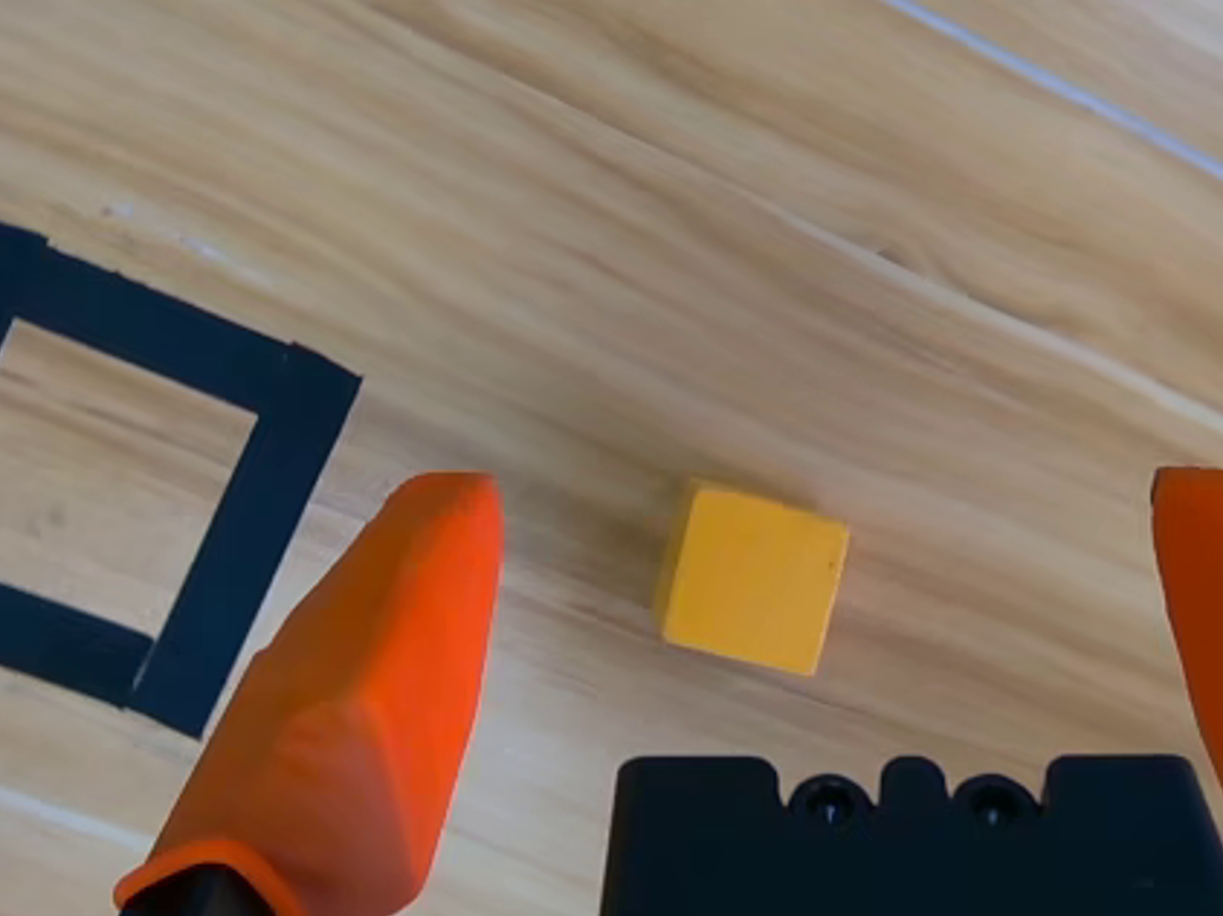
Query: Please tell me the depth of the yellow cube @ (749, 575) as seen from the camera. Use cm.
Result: Maybe 27.2 cm.
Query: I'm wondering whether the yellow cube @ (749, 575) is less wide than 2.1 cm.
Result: No
